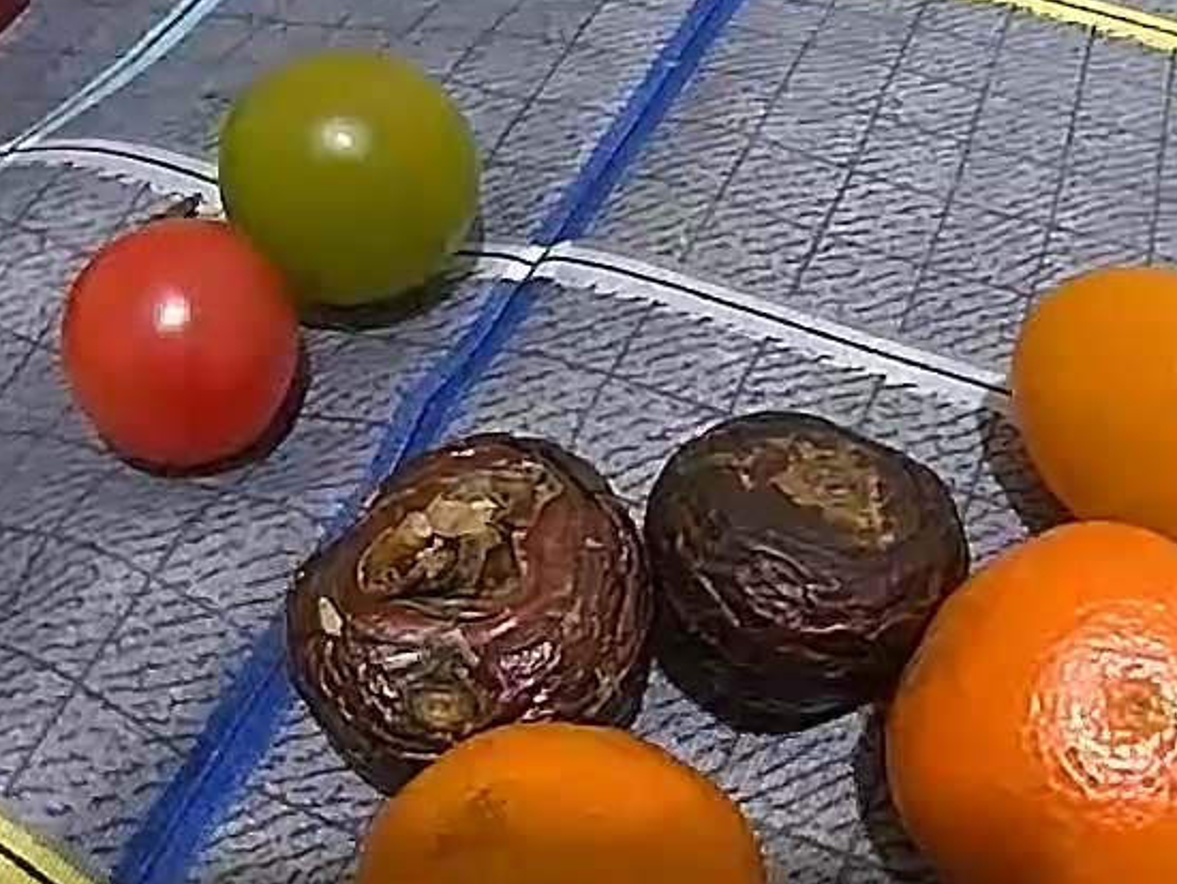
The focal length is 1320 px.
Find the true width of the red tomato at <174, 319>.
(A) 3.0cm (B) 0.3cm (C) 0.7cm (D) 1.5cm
(A)
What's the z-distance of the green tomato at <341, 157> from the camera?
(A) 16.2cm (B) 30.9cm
(A)
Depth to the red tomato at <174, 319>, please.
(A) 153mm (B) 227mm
(A)
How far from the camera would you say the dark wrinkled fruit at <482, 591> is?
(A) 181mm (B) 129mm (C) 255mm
(B)
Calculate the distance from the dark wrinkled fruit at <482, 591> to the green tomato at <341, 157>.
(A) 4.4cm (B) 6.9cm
(B)
